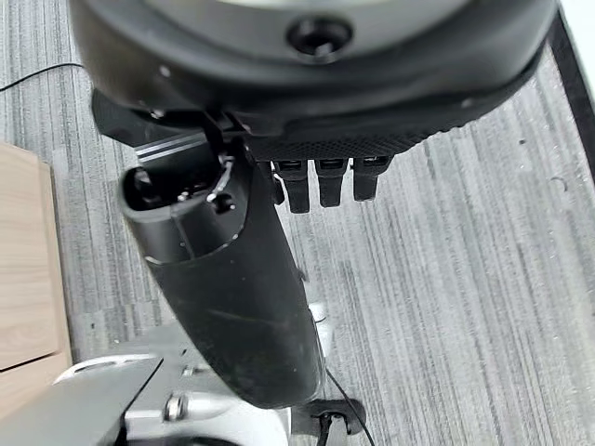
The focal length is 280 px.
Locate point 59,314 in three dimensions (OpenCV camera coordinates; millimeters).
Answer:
(-508, 181, 611)

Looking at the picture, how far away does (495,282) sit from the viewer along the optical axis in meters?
0.587

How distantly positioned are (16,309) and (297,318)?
2.214ft

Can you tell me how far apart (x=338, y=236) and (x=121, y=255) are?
19.15 inches

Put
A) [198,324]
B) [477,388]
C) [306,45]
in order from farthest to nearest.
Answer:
[477,388], [198,324], [306,45]

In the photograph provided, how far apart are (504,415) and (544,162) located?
0.526 metres

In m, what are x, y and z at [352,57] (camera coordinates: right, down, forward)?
(0.009, -0.027, 0.044)

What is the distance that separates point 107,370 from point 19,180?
64.5 cm

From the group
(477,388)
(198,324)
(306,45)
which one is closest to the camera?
(306,45)

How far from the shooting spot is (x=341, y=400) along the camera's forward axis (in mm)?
598

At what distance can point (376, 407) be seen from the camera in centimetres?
58.6

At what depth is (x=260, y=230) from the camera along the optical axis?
0.214 feet

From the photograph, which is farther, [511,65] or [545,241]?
[545,241]

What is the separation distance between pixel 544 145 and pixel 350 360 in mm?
600

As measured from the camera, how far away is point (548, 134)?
23.00 inches

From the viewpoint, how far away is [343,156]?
0.246 feet

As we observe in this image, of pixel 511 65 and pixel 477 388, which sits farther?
pixel 477 388

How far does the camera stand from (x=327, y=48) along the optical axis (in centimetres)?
4.5

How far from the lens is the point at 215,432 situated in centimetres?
11.9

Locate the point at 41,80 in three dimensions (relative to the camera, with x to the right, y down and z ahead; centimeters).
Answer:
(-63.0, -37.2, 69.9)

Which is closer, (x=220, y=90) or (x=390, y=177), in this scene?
(x=220, y=90)

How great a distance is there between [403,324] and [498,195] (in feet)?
1.105

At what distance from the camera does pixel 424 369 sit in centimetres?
58.7
